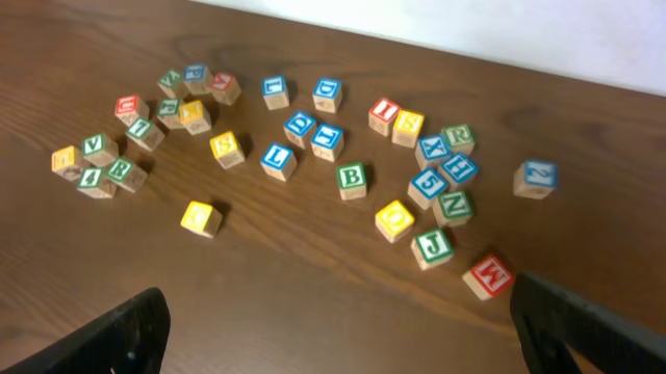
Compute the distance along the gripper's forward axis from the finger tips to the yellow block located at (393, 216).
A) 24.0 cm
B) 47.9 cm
A)

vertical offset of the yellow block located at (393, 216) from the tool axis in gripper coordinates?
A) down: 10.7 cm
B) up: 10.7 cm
A)

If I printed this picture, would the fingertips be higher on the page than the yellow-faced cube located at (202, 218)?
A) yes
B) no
B)

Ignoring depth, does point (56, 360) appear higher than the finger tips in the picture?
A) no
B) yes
A)

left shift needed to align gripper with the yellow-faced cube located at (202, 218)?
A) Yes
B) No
A)

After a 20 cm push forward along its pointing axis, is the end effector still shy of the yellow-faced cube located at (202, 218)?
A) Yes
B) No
A)

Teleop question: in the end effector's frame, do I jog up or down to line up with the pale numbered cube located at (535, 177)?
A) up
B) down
B)

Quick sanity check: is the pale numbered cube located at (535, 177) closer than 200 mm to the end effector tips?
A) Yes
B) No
B)

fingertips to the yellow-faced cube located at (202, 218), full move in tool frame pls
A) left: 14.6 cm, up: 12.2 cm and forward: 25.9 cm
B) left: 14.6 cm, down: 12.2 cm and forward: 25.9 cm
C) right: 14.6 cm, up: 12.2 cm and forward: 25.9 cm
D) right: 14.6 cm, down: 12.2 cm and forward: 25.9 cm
B)

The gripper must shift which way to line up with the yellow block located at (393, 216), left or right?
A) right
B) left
A)

